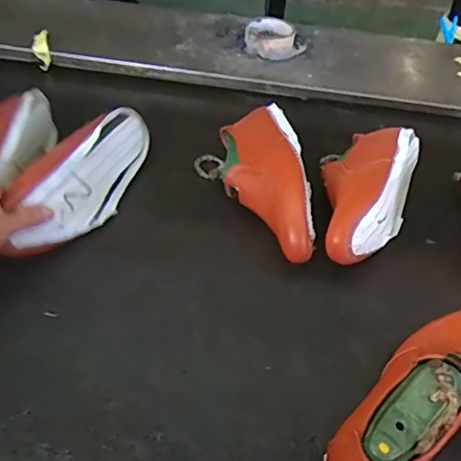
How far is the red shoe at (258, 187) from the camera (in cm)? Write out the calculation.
Edge pixels: (201, 156), (309, 259)
Physical span across the line of sight ≈ 19.1 cm
Span in pixels = sqrt((309 - 201)^2 + (259 - 156)^2) = 149 px
Focal length ≈ 540 px
Depth = focal length * physical span / span in pixels = 540 * 19.1 / 149 = 69.2 cm
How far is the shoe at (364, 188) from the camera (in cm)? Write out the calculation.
Edge pixels: (359, 133), (359, 262)
Physical span across the line of sight ≈ 16.4 cm
Span in pixels = 262 - 133 = 129 px
Depth = focal length * physical span / span in pixels = 540 * 16.4 / 129 = 68.7 cm
